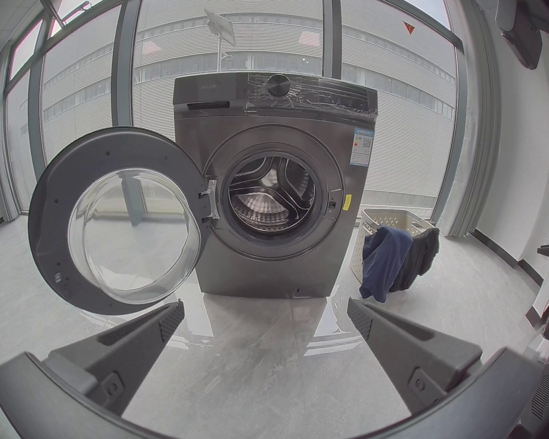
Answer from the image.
What depth does the camera see the surface at <223, 69> at in millimeters? Number only. Answer: 889
How far off is the surface at <152, 167> from whoever took this picture in millimeters? Number only. Answer: 314
which is deeper the surface at <411, 214> or the surface at <369, 121> Answer: surface at <411, 214>
Measure how far the surface at <403, 273> and the surface at <333, 203> are from each other. (Unit: millimeters) Number only. Answer: 565
What depth would a depth sensor at the camera report for the surface at <222, 314> in millimeters? Number only. Answer: 651
I want to know how far the surface at <152, 167> is from the surface at <222, 314>. (Unit: millimeters) Number only. Answer: 611
Depth estimate for the surface at <403, 273>, please. (Unit: millimeters) Number only. Answer: 722
